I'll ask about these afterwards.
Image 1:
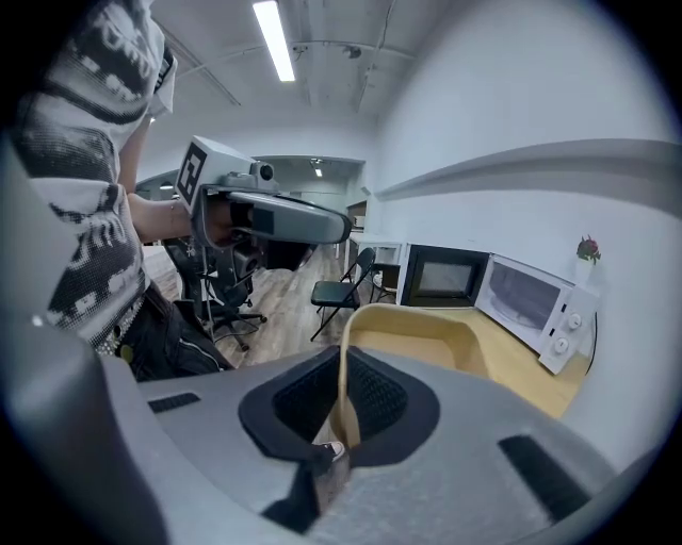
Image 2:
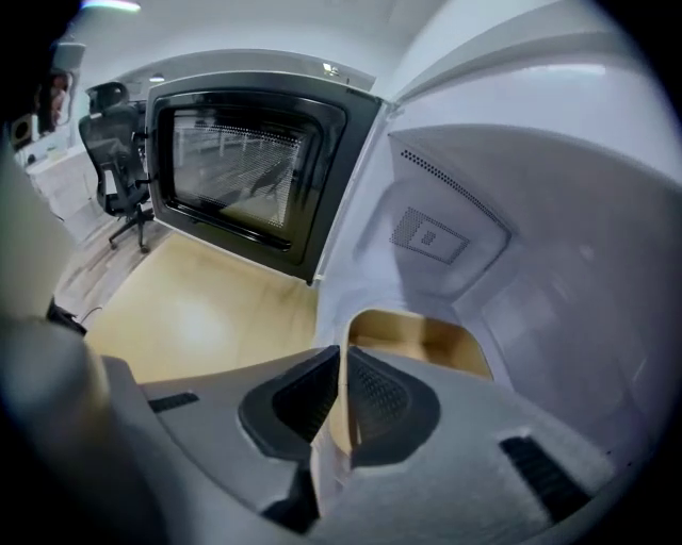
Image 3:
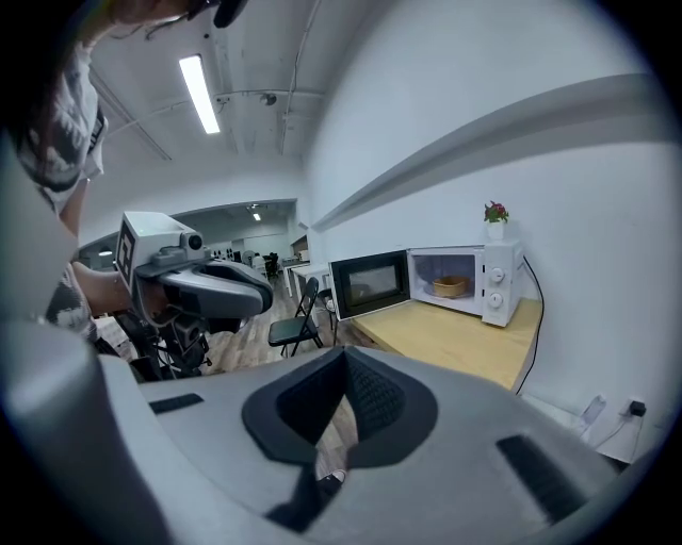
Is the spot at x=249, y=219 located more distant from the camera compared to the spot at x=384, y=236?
yes
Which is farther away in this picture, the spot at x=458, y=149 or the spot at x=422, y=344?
the spot at x=458, y=149
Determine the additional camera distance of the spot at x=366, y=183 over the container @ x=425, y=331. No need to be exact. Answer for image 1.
2.9 metres
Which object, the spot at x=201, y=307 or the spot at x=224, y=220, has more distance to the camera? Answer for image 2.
the spot at x=224, y=220
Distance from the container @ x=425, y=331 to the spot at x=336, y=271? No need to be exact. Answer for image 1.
2.9 metres
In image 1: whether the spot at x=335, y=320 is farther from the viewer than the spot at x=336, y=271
no
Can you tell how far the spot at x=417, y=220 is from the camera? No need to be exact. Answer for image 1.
1.7 metres
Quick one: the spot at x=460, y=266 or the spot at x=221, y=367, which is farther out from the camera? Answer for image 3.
the spot at x=221, y=367
